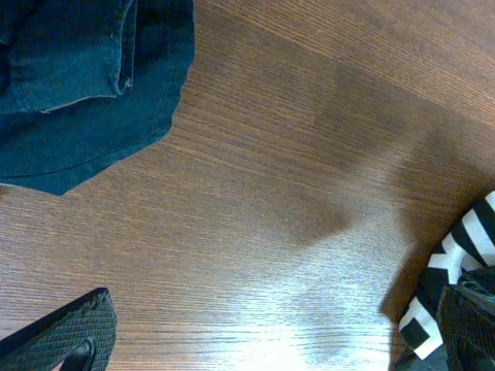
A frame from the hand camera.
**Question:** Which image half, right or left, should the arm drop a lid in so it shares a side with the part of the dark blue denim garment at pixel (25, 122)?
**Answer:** Left.

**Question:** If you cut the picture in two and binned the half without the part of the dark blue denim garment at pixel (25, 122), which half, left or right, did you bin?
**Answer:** Right.

